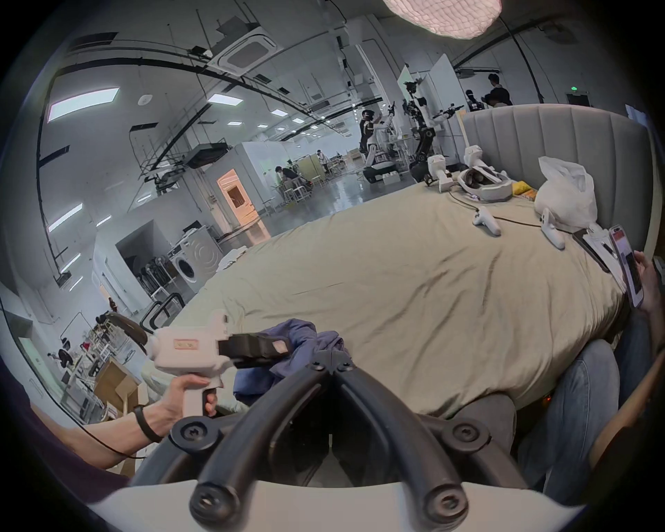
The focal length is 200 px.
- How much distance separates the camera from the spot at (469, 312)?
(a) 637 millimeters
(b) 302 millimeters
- b
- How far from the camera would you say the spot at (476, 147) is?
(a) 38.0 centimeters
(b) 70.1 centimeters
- b
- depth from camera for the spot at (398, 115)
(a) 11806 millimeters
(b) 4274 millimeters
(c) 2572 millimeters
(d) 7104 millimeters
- b
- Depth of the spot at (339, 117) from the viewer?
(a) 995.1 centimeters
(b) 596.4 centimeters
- b
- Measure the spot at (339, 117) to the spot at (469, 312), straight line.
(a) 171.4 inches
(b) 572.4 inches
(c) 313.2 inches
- c
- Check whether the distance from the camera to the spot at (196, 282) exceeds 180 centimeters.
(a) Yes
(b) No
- a
